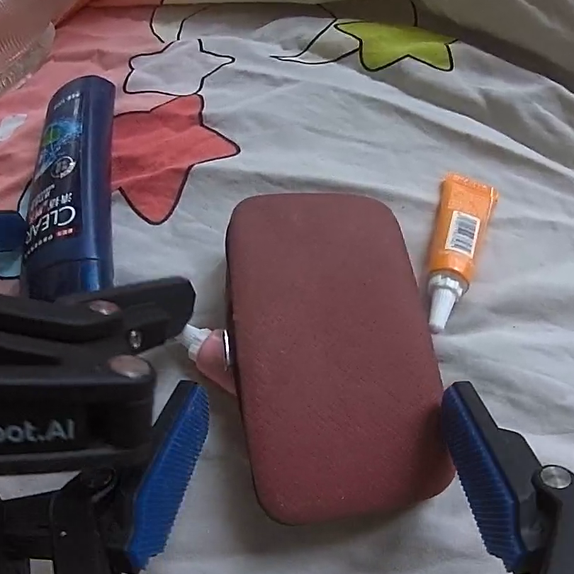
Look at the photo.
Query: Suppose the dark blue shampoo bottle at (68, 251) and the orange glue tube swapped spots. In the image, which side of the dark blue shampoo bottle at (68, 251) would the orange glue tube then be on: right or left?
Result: left
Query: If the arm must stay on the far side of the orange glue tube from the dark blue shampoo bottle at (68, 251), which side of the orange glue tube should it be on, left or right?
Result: right
